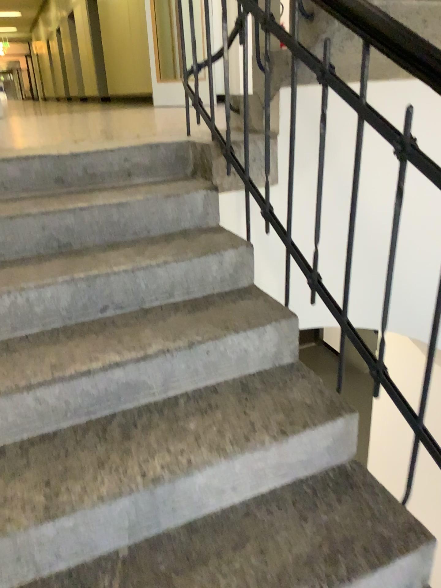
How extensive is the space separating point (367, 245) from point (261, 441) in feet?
4.83

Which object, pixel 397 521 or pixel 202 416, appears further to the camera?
pixel 202 416

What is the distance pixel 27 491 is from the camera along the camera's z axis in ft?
3.57

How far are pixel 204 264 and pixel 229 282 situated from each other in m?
0.13

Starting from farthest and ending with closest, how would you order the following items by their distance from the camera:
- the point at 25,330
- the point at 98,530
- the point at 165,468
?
1. the point at 25,330
2. the point at 165,468
3. the point at 98,530

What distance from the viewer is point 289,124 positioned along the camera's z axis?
1869mm

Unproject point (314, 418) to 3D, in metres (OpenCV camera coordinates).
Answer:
(0.25, 0.35, 1.29)

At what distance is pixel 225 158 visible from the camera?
1.84 meters

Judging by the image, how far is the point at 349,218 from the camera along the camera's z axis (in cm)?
126

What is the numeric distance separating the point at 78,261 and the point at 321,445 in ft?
3.17

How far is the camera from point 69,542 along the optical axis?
1.05m

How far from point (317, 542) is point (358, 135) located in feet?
3.26

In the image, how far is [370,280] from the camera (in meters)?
2.54

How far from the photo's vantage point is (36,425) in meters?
1.25

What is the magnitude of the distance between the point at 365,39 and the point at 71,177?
1.28 meters

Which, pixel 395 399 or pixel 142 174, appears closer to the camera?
pixel 395 399

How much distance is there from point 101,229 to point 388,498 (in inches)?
49.0

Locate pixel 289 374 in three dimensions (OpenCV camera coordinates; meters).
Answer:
(0.22, 0.27, 1.50)

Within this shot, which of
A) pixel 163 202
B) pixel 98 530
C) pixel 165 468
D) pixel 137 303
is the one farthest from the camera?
pixel 163 202

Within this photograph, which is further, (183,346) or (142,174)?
(142,174)

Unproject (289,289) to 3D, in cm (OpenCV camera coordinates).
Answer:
(33, 1, 227)

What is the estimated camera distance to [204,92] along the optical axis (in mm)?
1981

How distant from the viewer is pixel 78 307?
59.0 inches
